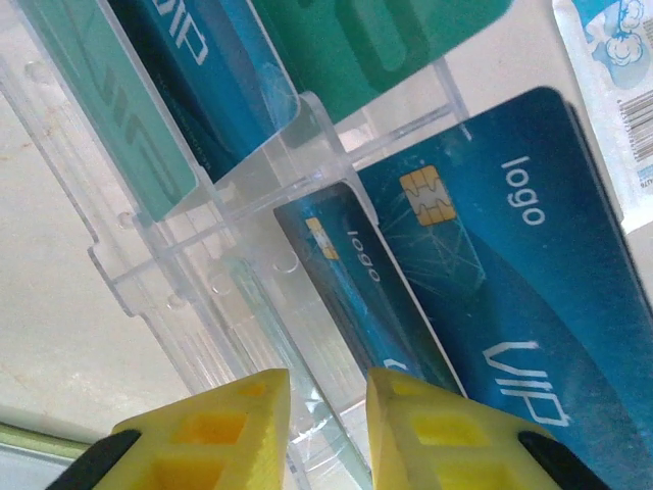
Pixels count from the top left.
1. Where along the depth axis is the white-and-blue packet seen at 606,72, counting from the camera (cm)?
The white-and-blue packet seen at 606,72 sits about 16.8 cm away.
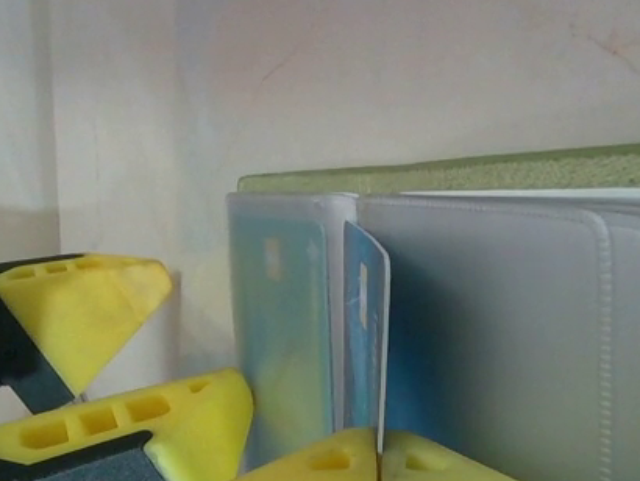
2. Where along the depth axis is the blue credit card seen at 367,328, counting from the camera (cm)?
The blue credit card seen at 367,328 sits about 11.3 cm away.
